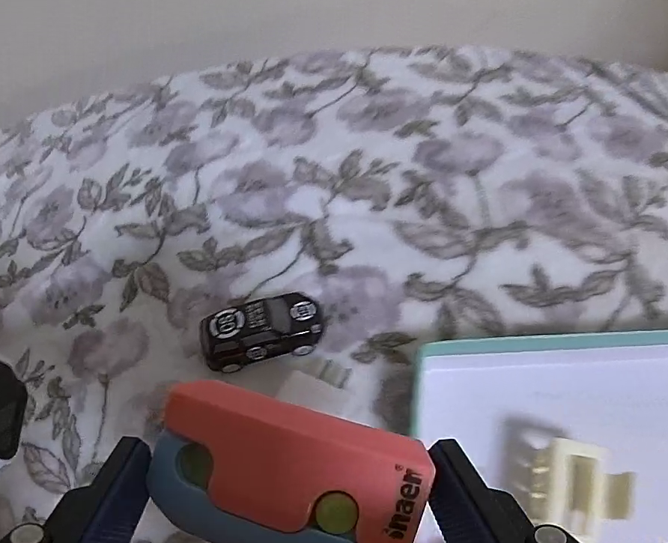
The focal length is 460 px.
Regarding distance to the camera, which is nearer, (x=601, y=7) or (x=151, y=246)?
(x=151, y=246)

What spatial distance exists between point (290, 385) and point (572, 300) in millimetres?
176

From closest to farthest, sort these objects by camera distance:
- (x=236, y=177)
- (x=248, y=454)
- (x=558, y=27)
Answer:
(x=248, y=454), (x=236, y=177), (x=558, y=27)

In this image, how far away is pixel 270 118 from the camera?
383 millimetres

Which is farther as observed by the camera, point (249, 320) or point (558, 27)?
point (558, 27)

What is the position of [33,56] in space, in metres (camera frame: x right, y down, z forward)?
(-0.360, -0.282, 0.440)

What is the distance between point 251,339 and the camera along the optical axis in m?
0.247

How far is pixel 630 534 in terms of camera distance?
17.6 centimetres

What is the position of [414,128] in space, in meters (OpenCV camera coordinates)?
(0.065, -0.114, 0.351)

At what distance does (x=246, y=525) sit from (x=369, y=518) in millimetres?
29

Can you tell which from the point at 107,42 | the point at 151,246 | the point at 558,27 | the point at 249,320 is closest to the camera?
the point at 249,320

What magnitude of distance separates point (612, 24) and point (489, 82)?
195 mm

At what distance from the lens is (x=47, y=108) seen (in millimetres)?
496

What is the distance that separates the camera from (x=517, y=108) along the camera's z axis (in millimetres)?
352

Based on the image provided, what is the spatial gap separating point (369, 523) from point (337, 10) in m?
0.448

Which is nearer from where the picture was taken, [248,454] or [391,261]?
[248,454]

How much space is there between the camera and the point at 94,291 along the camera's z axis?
1.000 feet

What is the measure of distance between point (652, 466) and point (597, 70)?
36.8 centimetres

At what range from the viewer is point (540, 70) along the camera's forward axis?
0.380 meters

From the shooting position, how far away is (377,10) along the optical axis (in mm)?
405

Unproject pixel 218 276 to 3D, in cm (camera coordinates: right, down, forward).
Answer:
(-7.6, 0.3, 30.0)

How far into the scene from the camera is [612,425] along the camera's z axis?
21.0 cm

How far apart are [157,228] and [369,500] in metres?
0.277
